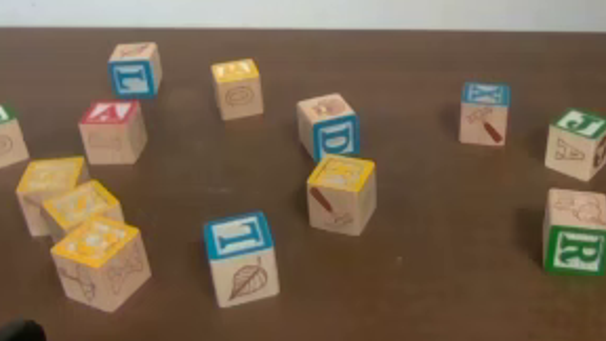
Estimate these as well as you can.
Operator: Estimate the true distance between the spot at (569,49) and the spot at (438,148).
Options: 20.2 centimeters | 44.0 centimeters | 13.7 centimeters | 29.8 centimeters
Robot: 20.2 centimeters
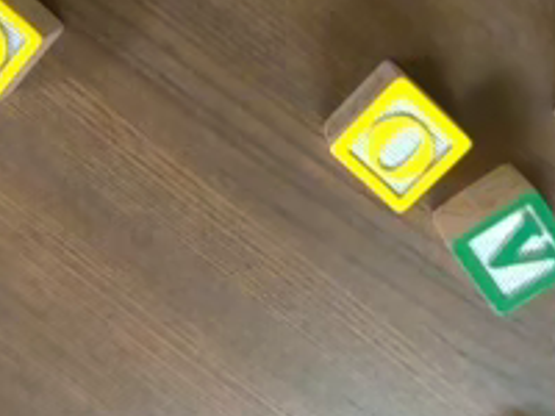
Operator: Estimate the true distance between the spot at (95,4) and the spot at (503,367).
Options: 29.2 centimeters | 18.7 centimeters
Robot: 18.7 centimeters
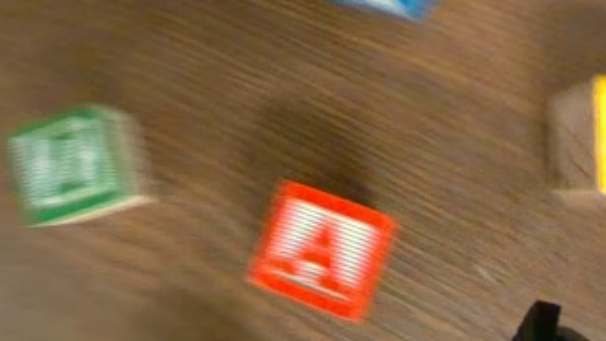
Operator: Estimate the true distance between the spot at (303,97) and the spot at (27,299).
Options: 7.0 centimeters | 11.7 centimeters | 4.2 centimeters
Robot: 11.7 centimeters
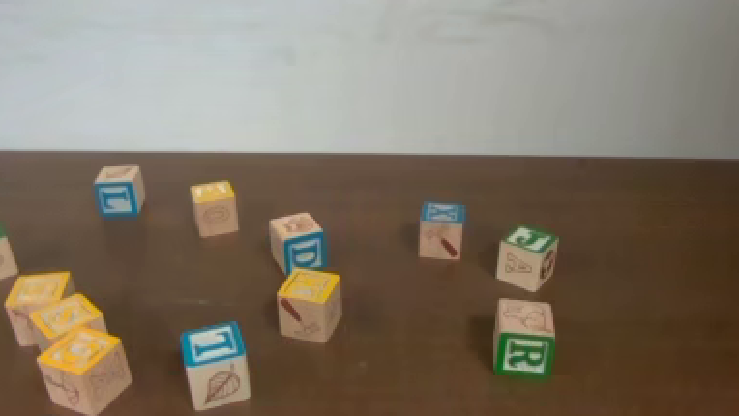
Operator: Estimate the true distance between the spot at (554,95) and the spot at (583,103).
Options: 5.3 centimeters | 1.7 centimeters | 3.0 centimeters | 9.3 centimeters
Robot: 3.0 centimeters
